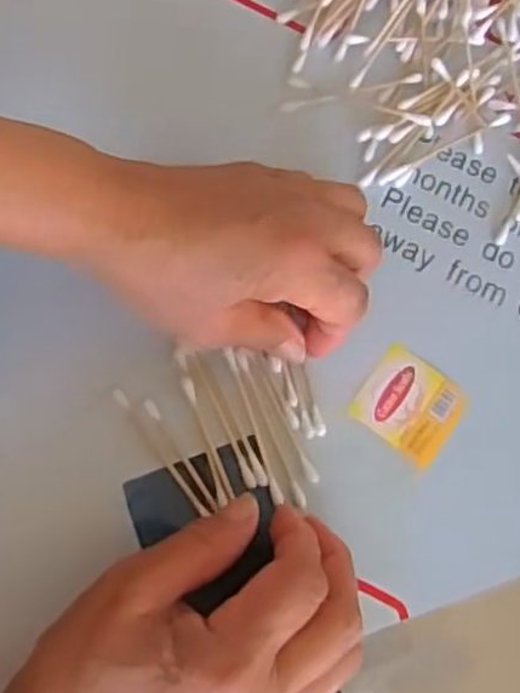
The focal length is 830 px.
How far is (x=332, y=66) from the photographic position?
40.1 centimetres

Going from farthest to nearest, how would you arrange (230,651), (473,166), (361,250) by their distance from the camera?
(473,166)
(361,250)
(230,651)

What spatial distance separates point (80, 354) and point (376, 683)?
183mm

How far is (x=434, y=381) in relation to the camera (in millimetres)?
372

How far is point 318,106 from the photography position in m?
0.395

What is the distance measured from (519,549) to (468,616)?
0.035 m

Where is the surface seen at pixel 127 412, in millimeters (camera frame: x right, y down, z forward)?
(-56, 27, 359)

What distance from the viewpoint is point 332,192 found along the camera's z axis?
0.342 metres

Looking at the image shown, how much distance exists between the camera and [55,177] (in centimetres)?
28.5

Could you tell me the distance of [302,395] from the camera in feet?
1.193

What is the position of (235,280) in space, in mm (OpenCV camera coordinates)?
(-9, -24, 299)

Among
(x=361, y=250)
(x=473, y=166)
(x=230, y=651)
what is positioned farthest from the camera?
(x=473, y=166)

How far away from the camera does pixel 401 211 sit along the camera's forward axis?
39.0cm

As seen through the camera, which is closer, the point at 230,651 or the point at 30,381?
the point at 230,651

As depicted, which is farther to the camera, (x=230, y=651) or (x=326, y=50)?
(x=326, y=50)

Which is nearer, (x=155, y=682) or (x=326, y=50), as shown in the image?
(x=155, y=682)

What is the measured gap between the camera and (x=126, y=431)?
35.9 cm

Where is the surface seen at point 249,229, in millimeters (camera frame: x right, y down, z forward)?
(-4, -42, 298)

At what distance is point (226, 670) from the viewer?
277 millimetres

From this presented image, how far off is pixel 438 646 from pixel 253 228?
0.190m

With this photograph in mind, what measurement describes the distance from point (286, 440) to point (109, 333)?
3.54 inches

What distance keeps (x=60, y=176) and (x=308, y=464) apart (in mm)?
161

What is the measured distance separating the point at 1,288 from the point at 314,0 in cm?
21.0
